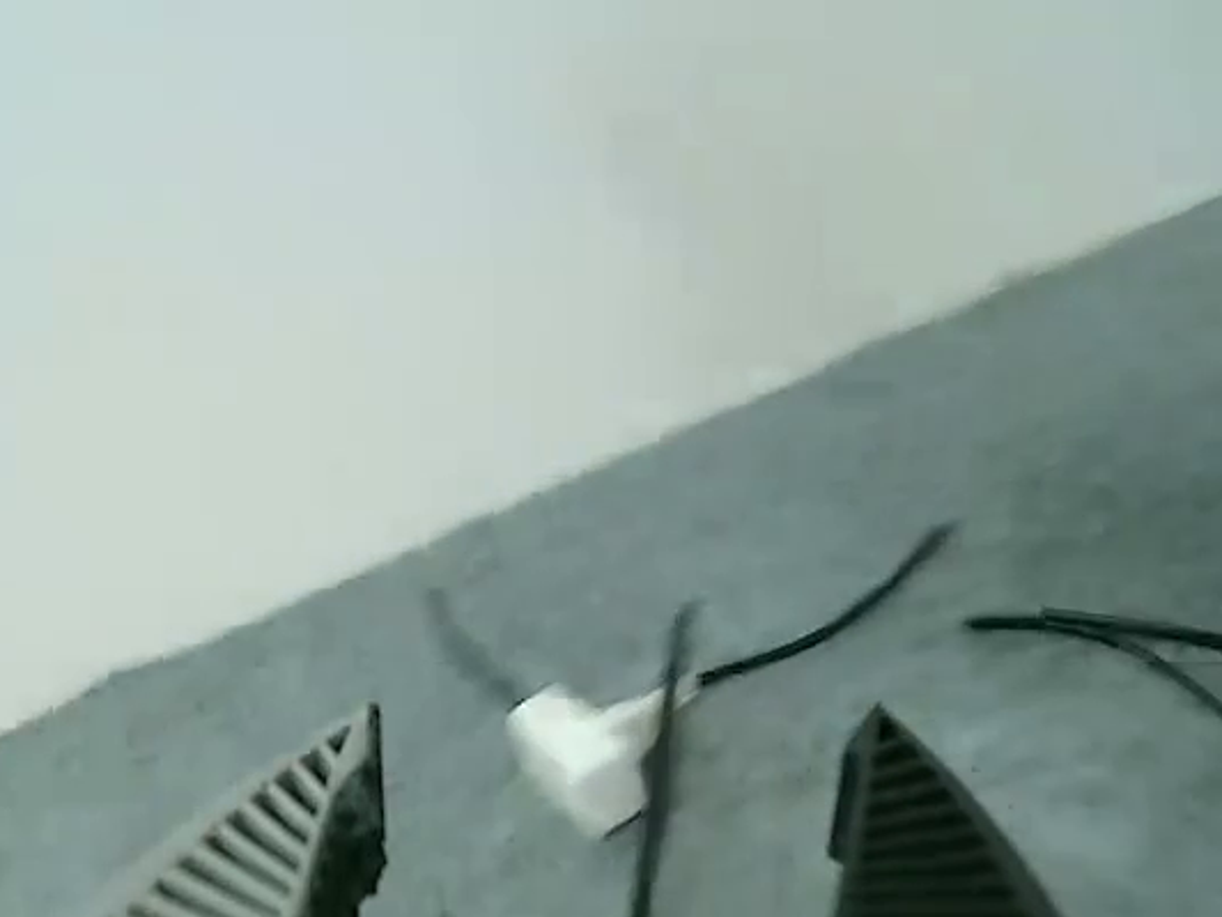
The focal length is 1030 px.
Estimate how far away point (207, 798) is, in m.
0.41
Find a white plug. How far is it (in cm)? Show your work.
Pixel: (577, 752)
Opposite edges: (578, 825), (584, 701)
Size in the image = √((584 - 578)² + (825 - 701)²) = 124 px
Actual size ≈ 4.0 cm
Distance = focal length × actual size / size in the image = 1030 × 4.0 / 124 = 33.2 cm
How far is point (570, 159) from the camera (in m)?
0.46
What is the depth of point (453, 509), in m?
0.51
